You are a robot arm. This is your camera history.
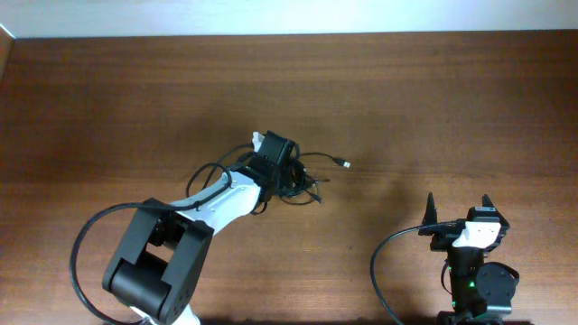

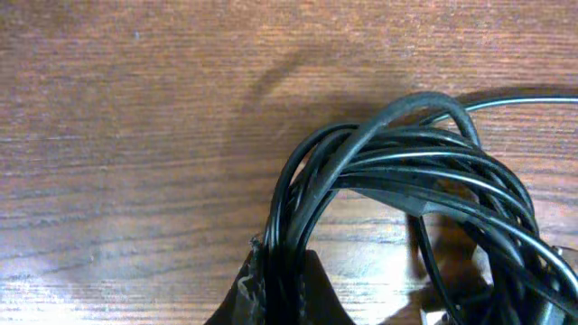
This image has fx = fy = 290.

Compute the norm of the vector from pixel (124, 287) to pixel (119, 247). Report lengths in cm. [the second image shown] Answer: 1.4
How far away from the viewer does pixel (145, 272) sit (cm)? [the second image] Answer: 10.0
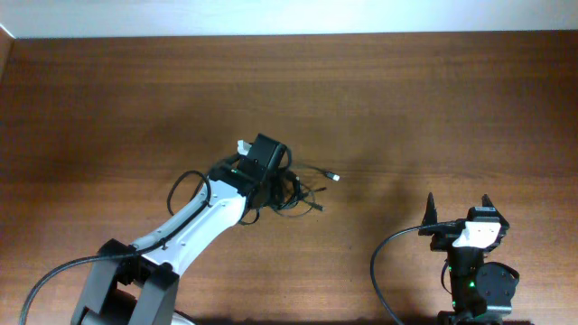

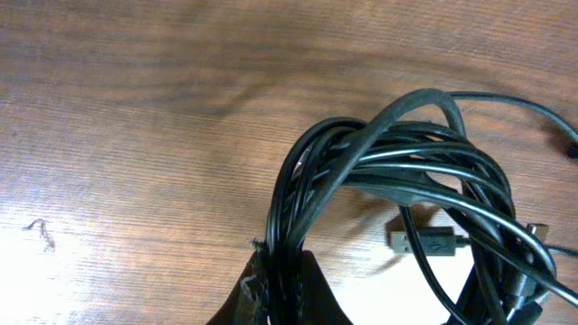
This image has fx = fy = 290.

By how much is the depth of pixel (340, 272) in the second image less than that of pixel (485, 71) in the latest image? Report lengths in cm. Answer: 3.8
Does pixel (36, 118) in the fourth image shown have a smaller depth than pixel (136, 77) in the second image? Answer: no
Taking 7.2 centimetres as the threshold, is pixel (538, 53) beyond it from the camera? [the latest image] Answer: yes
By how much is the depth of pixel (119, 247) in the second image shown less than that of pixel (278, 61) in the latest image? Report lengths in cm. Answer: 3.3
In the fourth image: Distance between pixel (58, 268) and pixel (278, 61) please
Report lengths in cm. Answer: 14.1
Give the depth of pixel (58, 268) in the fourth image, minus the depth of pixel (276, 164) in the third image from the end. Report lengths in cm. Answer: 3.5
